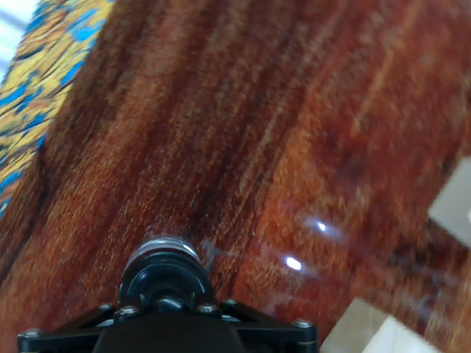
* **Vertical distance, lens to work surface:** 40.3cm
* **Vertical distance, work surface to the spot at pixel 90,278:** 0.0cm
